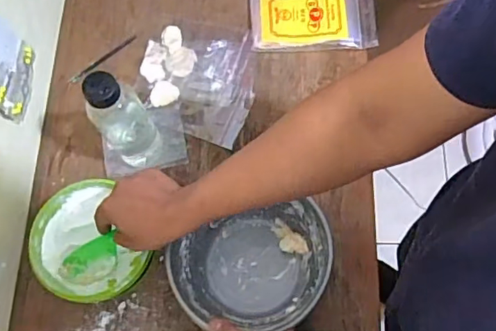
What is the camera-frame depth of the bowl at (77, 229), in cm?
70.0
